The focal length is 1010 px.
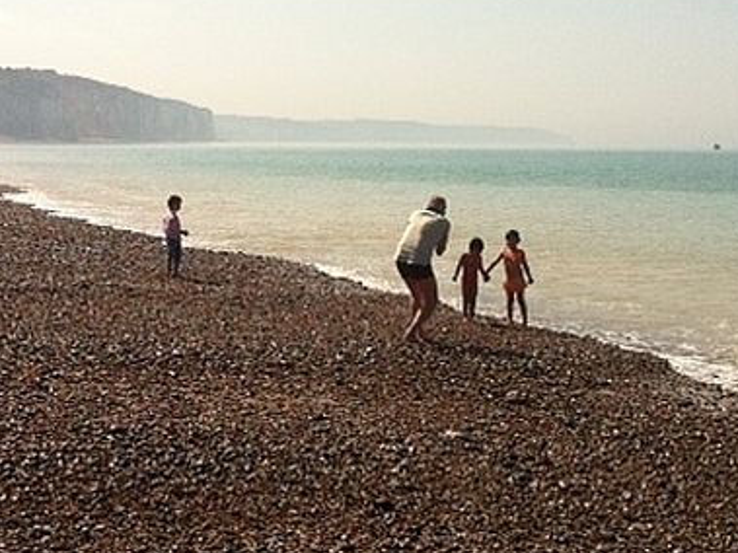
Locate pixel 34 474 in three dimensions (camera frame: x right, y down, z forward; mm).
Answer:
(-2493, 1470, 7510)

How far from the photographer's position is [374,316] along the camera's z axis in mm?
15908

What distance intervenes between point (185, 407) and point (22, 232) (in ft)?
56.6

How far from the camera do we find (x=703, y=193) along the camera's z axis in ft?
235

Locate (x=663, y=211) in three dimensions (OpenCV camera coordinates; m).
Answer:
(14.87, -3.31, 51.13)

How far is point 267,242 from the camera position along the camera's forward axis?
29932mm

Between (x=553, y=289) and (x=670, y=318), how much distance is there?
361cm

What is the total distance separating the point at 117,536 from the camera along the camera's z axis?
21.8 ft

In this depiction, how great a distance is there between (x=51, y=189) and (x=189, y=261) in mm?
33520

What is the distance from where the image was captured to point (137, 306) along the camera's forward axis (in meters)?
15.2

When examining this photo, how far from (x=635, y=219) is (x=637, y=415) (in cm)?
3527

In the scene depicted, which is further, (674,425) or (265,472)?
(674,425)

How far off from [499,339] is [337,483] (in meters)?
6.92

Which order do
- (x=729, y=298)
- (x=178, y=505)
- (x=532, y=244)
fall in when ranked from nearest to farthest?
(x=178, y=505) → (x=729, y=298) → (x=532, y=244)

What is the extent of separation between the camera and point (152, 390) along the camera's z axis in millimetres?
10193

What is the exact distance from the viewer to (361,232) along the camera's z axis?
34312mm

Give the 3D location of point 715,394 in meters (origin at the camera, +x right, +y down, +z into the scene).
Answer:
(4.33, 1.47, 12.72)

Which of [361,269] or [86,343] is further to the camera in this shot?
[361,269]

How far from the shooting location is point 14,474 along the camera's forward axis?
747cm

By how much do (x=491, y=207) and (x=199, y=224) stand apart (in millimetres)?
20273

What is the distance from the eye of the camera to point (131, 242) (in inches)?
981

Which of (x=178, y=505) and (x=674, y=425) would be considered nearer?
(x=178, y=505)

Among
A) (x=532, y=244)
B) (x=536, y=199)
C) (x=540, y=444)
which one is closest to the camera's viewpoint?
(x=540, y=444)
